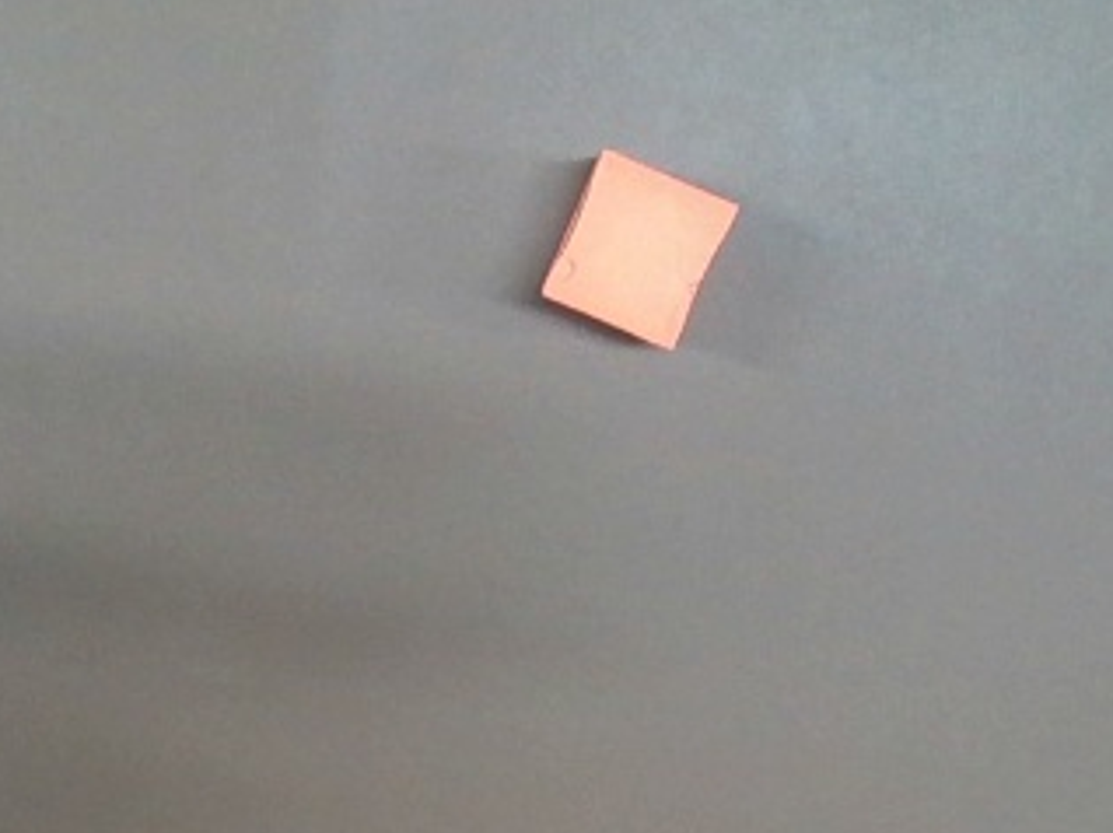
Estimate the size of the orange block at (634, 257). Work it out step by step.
Actual size ≈ 6.9 cm
Endpoints: (605, 327), (671, 173)
Size in pixels = √((671 − 605)² + (327 − 173)²) = 168 px
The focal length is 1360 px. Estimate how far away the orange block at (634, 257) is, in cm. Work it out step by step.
Distance = focal length × actual size ÷ size in pixels = 1360 × 6.9 ÷ 168 = 55.9 cm
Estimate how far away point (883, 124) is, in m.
0.583
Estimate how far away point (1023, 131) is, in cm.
58.0
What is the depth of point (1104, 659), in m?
0.647
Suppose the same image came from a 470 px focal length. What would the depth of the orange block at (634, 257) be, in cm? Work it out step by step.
Distance = focal length × actual size ÷ size in pixels = 470 × 6.9 ÷ 168 = 19.3 cm
